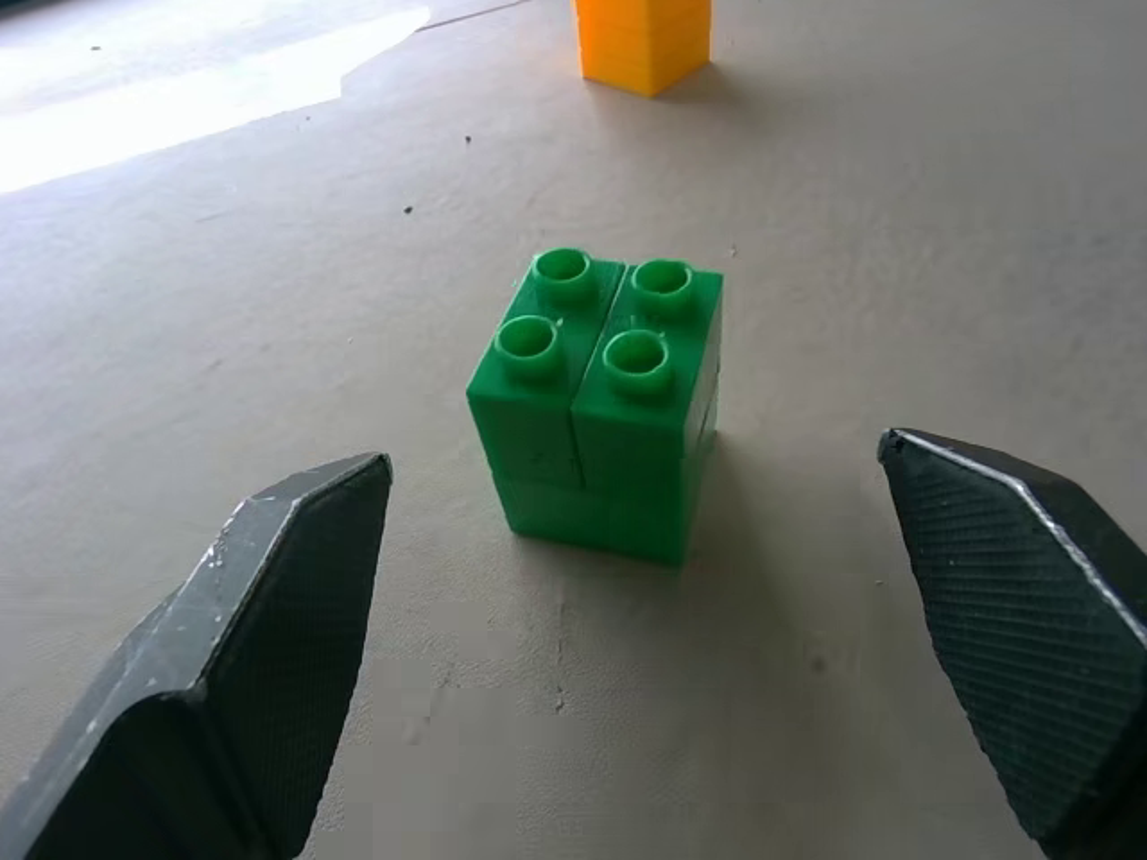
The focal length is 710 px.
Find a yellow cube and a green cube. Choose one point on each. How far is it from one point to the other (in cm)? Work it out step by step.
Yellow cube: at (642, 42), depth ≈ 22.3 cm
Green cube: at (599, 404), depth ≈ 10.1 cm
Difference across the image ≈ 12.2 cm
Depth difference = 22.3 - 10.1 = 12.2 cm
Total distance = √(difference across the image² + depth difference²) = √(12.2² + 12.2²) = 17.3 cm
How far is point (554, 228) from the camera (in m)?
0.195
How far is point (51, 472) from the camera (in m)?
0.159
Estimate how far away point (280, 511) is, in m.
0.072
